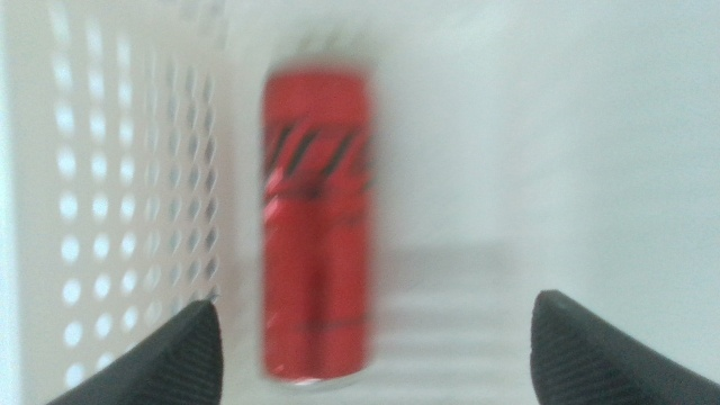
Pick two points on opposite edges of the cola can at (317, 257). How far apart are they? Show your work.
Actual size ≈ 13.2 cm
Edge pixels: (317, 69), (317, 379)
Size in the image = 379 - 69 = 310 px
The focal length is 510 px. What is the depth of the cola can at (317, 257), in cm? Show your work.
Distance = focal length * actual size / size in the image = 510 * 13.2 / 310 = 21.7 cm
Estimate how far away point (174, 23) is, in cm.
24.4
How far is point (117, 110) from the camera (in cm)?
21.0
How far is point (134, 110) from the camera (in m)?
0.220
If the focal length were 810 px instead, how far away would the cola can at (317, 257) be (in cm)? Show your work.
Distance = focal length * actual size / size in the image = 810 * 13.2 / 310 = 34.5 cm
